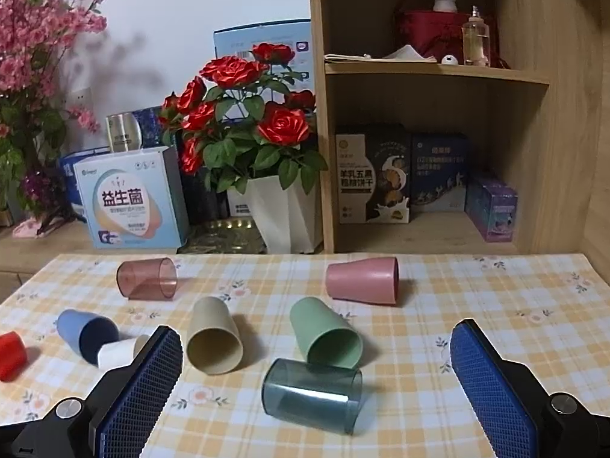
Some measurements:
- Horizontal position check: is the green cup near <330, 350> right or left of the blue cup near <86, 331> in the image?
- right
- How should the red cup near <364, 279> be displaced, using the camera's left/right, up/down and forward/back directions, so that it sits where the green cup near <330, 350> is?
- 2.1 in to the left, then 3.2 in down, then 3.1 in back
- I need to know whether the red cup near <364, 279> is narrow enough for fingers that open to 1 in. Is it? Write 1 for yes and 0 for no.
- 0
